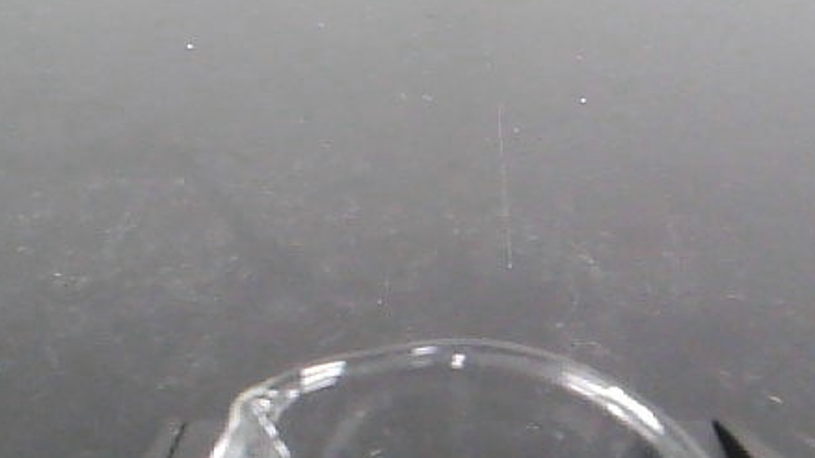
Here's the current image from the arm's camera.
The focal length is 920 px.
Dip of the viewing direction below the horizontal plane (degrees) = 39°
